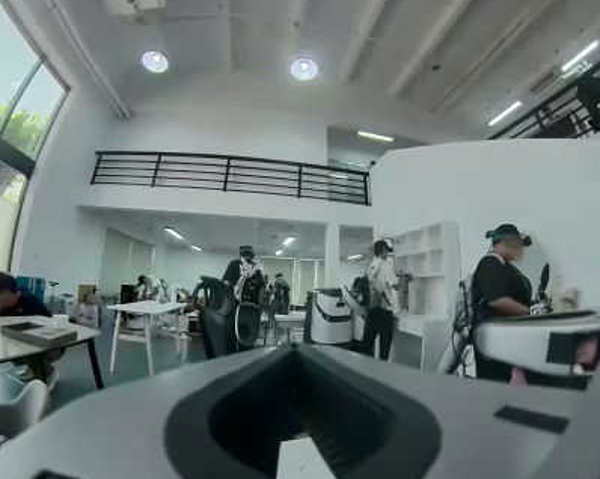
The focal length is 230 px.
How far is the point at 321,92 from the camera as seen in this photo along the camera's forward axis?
503.4cm

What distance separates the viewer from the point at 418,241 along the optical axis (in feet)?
9.365

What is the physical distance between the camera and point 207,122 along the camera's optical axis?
451.8cm

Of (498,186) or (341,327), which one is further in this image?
(341,327)

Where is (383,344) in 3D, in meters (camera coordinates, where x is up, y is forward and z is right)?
(-1.334, 2.683, 1.070)

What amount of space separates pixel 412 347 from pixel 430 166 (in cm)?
245.3

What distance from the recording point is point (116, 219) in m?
4.905

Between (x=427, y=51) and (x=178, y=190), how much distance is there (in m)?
6.121

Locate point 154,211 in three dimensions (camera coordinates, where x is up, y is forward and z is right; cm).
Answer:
(52.8, 385.6, -277.2)

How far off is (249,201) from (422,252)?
9.949 ft

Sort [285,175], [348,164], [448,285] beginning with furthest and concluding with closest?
1. [348,164]
2. [285,175]
3. [448,285]

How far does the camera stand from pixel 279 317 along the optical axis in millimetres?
4072

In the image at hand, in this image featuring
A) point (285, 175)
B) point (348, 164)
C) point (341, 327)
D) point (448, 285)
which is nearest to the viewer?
point (448, 285)

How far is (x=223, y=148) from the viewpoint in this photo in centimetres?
448.9

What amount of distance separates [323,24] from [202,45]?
2625mm

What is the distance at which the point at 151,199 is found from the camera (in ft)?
12.597

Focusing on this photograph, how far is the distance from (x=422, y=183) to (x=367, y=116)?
10.034 ft

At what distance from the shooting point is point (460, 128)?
5786mm

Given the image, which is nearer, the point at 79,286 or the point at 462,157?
the point at 462,157

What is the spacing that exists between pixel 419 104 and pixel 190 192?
256.69 inches

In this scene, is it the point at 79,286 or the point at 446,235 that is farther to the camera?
the point at 79,286

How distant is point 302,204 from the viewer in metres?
4.339

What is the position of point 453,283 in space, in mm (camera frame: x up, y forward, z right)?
(-515, 2343, 1761)
